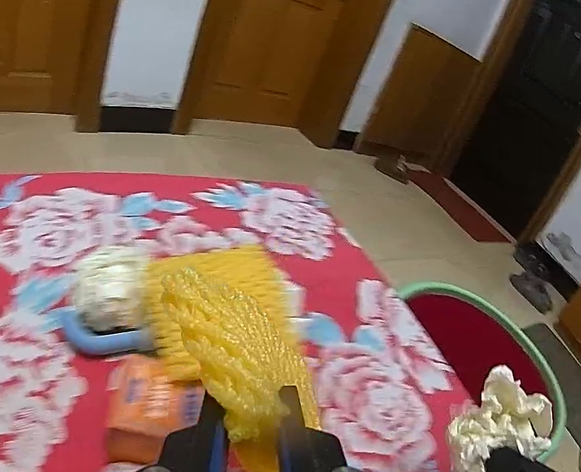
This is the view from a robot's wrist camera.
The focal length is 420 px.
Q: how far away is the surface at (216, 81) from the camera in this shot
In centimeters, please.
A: 210 cm
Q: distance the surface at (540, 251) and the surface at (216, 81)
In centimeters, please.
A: 211 cm
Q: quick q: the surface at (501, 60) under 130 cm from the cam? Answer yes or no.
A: No
